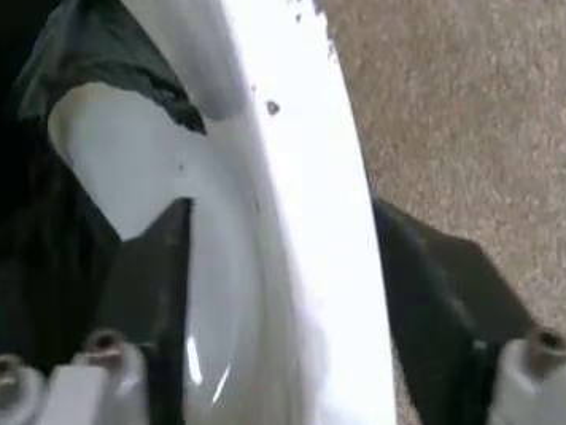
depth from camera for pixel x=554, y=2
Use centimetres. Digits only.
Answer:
31.4
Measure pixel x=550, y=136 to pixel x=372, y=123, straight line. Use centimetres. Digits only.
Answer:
9.9
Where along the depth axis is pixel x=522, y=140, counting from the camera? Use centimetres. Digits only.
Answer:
31.5
